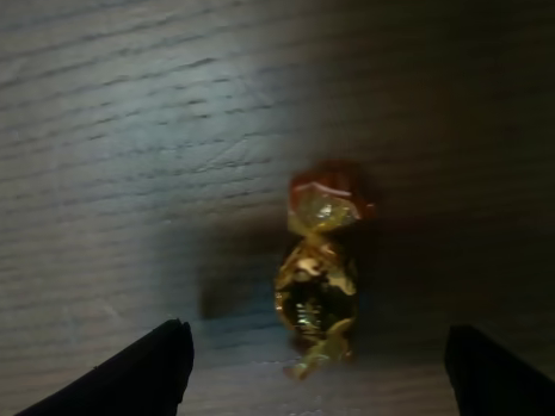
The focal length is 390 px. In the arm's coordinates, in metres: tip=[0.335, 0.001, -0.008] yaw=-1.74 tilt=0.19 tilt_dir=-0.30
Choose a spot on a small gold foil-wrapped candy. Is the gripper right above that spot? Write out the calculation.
Small gold foil-wrapped candy: at (316, 273)
Where the gripper would land: (325, 324)
Error right in the image: about -0.003 m
Error up in the image: about 0.016 m
Image right, in the arm's axes = (cos(yaw), sin(yaw)) = (cos(-1.74), sin(-1.74)) = (-0.168, -0.986)
Image up, in the arm's axes = (-sin(yaw), cos(yaw)) = (0.986, -0.168)
Move = error right * image right + error up * image up = -0.003 * (-0.168, -0.986) + 0.016 * (0.986, -0.168) = (0.016, 0.000) m
Goal = tip + move = (0.335, 0.001) + (0.016, 0.000) = (0.351, 0.001) m
Length of the move = sqrt(0.016^2 + 0.000^2) = 0.016 m
Lined up (within 0.02 m)? 0.016 < 0.02, so yes
